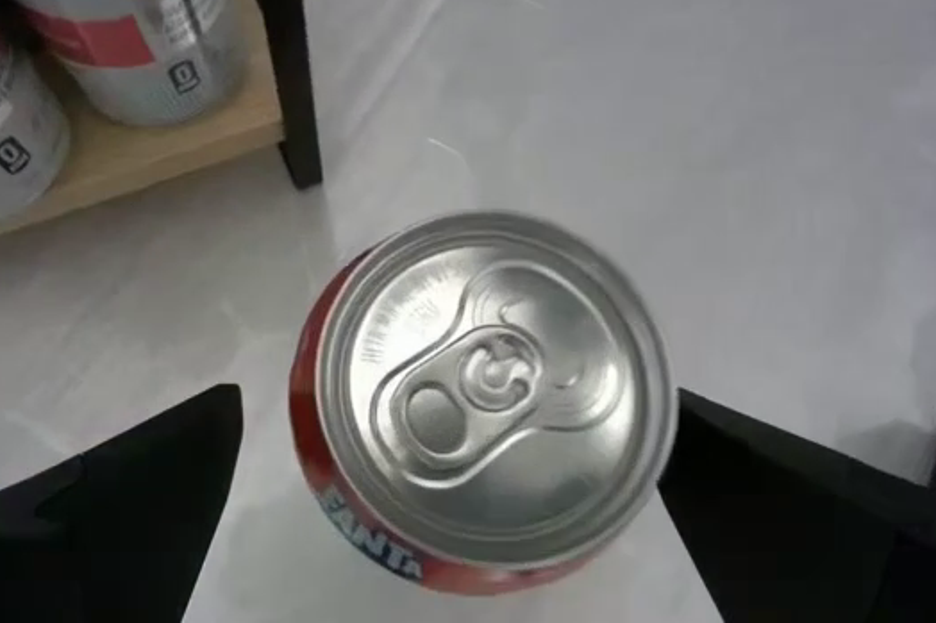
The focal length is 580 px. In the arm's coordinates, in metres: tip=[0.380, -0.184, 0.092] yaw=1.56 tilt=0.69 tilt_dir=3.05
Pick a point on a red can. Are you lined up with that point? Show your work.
Red can: pixel (484, 409)
Spot straight below the gripper: (435, 408)
Error right in the picture: about 0.002 m
Error up in the picture: about -0.006 m
Picture right, in the arm's axes = (cos(yaw), sin(yaw)) = (cos(1.56), sin(1.56)) = (0.011, 1.000)
Picture up, in the arm's axes = (-sin(yaw), cos(yaw)) = (-1.000, 0.011)
Move = error right * picture right + error up * picture up = 0.002 * (0.011, 1.000) + (-0.006) * (-1.000, 0.011) = (0.006, 0.002) m
Target = tip + move = (0.380, -0.184) + (0.006, 0.002) = (0.386, -0.182) m
Distance to move = sqrt(0.006^2 + 0.002^2) = 0.006 m
Lined up (within 0.02 m)? 0.006 < 0.02, so yes
